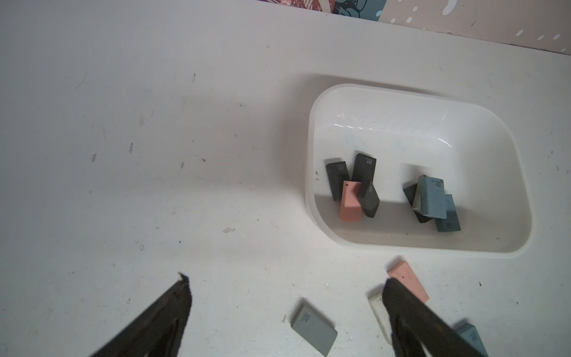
Is the black eraser at x=337, y=174 inside a full-height crop that spans from the image's left edge to the gripper?
A) yes
B) no
B) no
If the blue eraser at x=449, y=225 were mistakenly moved to exactly where the black eraser at x=337, y=174 is, would it shift to the left or right?
A) right
B) left
B) left
Cropping steadily from the left border, which object starts losing pixels first: the blue eraser at x=449, y=225 or the speckled grey eraser at x=316, y=331?
A) the speckled grey eraser
B) the blue eraser
A) the speckled grey eraser
